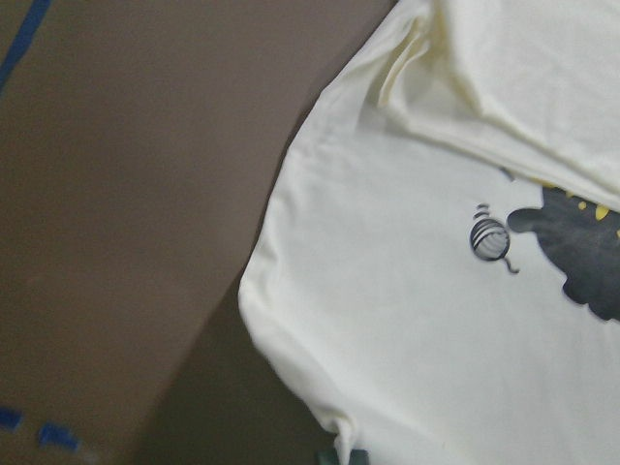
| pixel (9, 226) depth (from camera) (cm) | 27.6 |
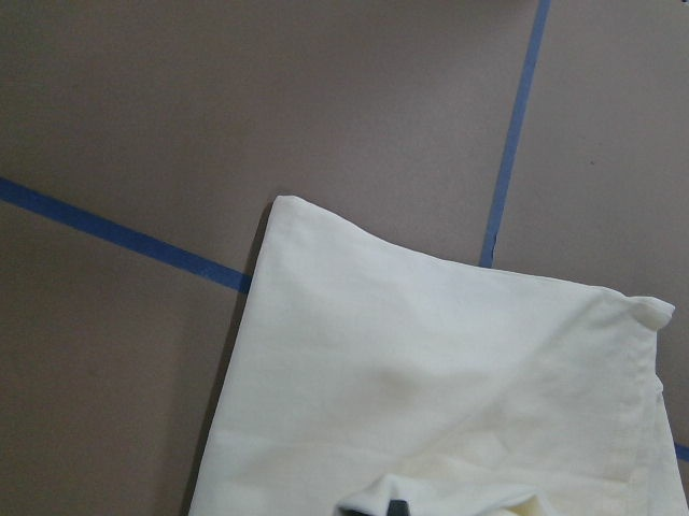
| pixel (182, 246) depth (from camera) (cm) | 26.8 |
